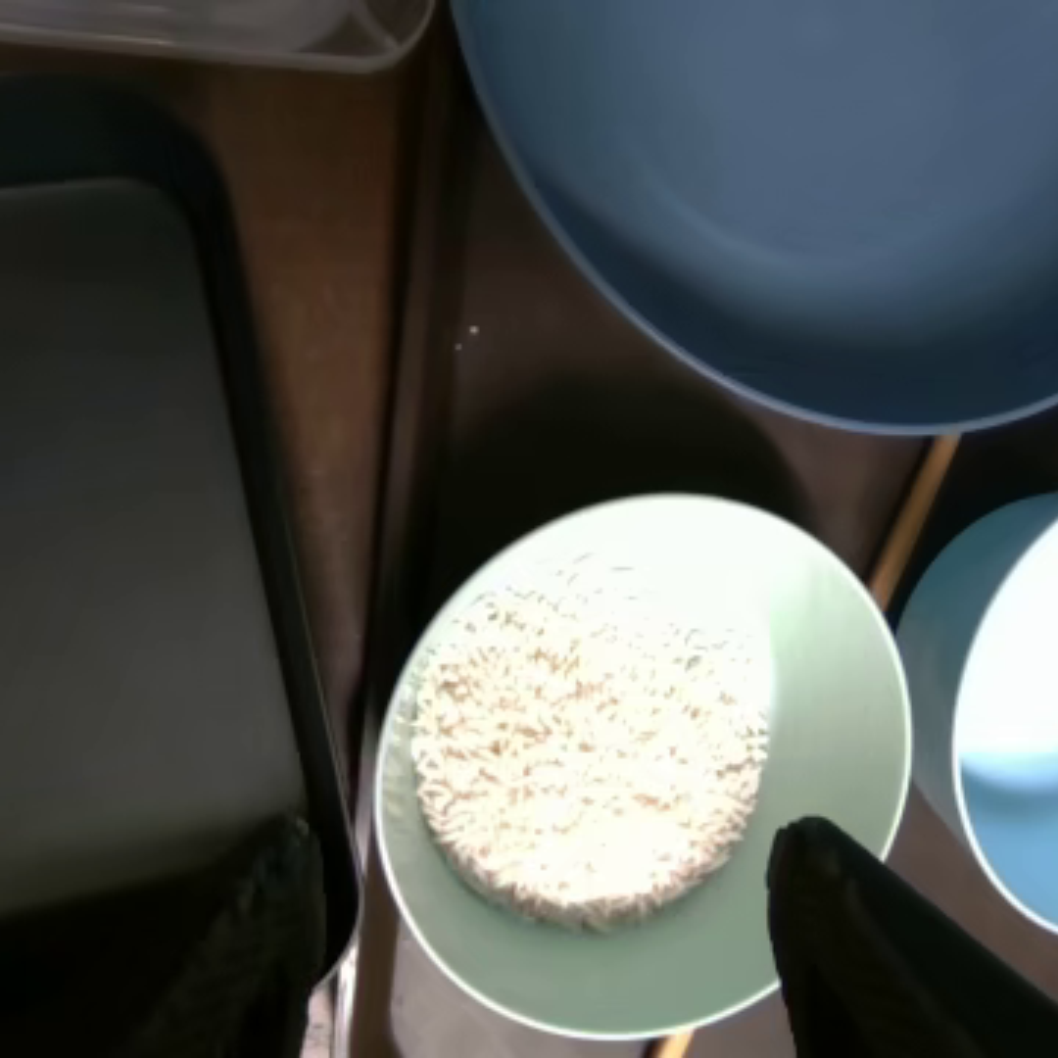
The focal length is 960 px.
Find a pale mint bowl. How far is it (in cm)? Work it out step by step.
Pixel: (636, 983)
Opposite edges: (456, 983), (819, 543)
Size in pixels = √((819 - 456)² + (983 - 543)²) = 570 px
Actual size ≈ 12.1 cm
Depth = focal length × actual size / size in pixels = 960 × 12.1 / 570 = 20.4 cm
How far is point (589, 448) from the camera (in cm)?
23.7
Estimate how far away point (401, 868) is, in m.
0.201
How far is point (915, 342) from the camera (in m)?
0.234
